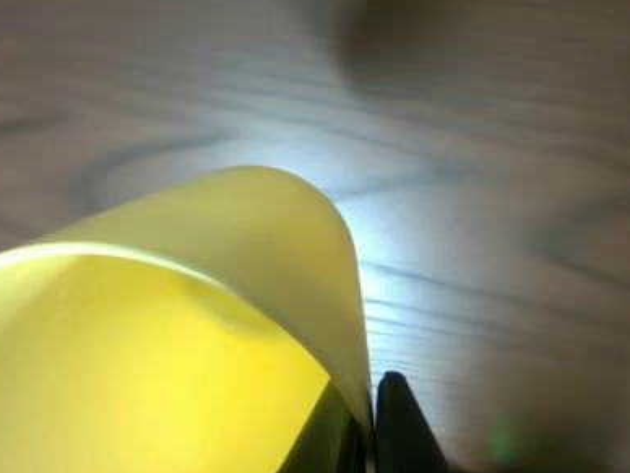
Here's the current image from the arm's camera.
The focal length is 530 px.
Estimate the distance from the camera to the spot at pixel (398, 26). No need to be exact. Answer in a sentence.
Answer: It's about 214 mm away.
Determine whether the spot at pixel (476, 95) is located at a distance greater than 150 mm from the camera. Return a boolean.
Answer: true
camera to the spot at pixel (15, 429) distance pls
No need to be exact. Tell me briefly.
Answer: Maybe 112 mm.
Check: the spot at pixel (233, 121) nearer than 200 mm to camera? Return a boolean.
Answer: false
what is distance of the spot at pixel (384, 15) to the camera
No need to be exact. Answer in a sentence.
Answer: It's roughly 214 mm from the lens.
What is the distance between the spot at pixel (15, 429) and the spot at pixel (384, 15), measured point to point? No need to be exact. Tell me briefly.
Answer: About 187 mm apart.
